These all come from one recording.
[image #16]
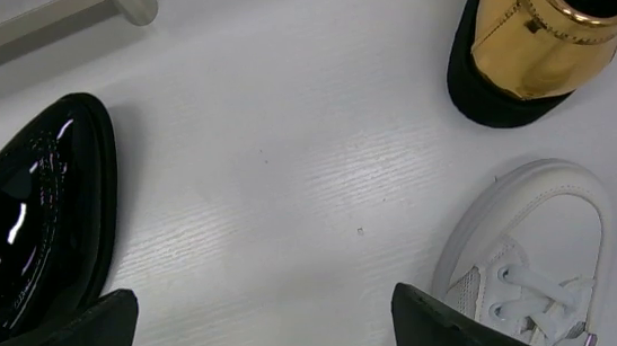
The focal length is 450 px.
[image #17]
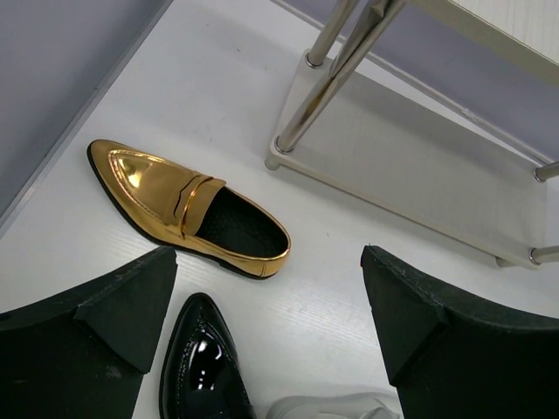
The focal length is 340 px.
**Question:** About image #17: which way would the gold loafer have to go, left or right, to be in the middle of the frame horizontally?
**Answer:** right

